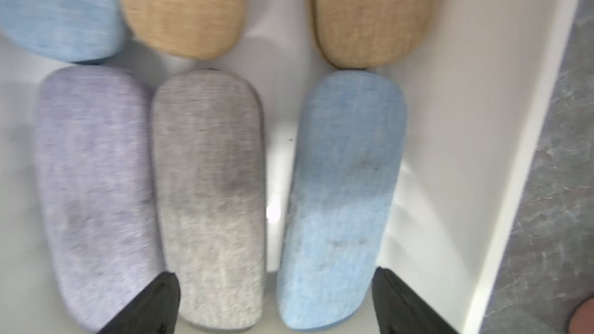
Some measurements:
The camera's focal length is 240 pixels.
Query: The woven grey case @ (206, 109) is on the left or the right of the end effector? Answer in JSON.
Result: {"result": "left"}
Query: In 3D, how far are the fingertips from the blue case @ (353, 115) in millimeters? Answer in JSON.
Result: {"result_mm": 80}
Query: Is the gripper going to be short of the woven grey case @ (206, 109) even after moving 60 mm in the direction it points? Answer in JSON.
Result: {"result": false}
